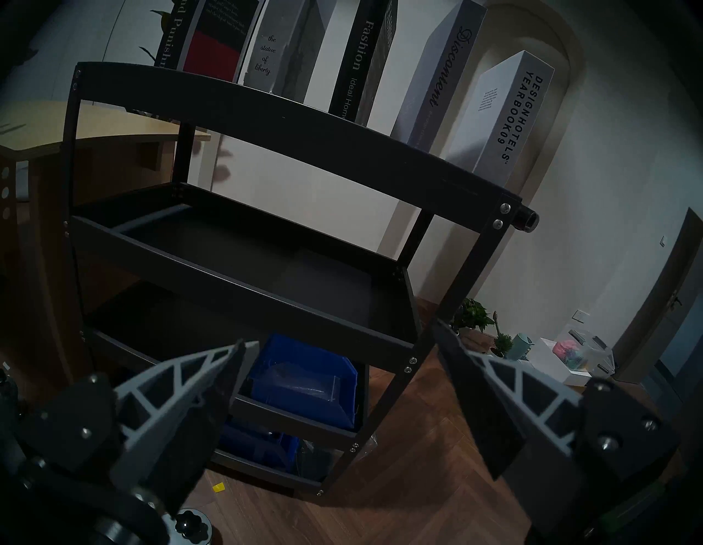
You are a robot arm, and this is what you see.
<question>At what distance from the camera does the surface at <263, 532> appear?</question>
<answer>22.1in</answer>
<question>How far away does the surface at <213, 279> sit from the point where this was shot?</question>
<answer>15.0in</answer>
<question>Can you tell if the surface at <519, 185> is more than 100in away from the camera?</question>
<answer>No</answer>
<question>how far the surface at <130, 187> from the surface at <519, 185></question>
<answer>82.6in</answer>
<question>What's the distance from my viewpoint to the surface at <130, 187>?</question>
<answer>22.8in</answer>
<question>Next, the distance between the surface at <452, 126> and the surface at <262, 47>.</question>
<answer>66.8in</answer>
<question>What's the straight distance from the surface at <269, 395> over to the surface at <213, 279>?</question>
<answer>10.7in</answer>
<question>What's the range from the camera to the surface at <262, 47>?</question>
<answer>10.9in</answer>
